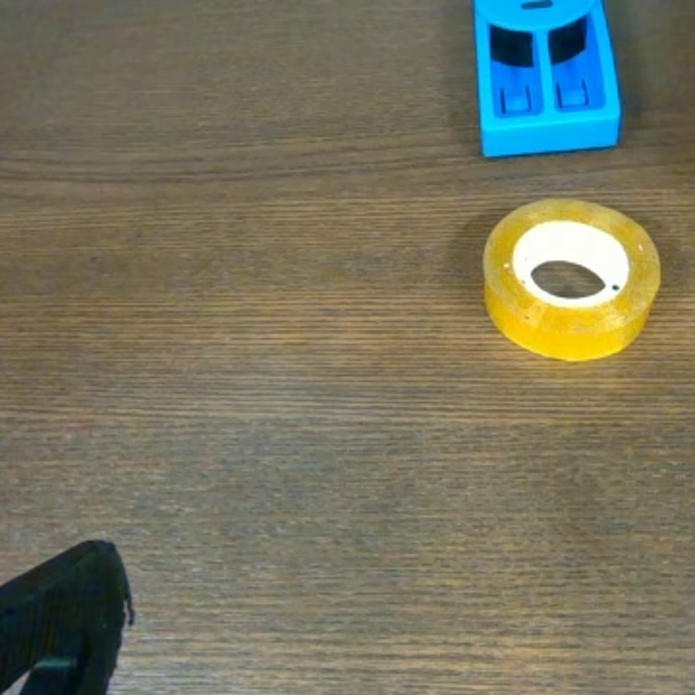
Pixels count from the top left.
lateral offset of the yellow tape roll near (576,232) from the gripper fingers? 5 cm to the right.
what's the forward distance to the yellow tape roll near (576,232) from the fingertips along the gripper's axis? 14 cm.
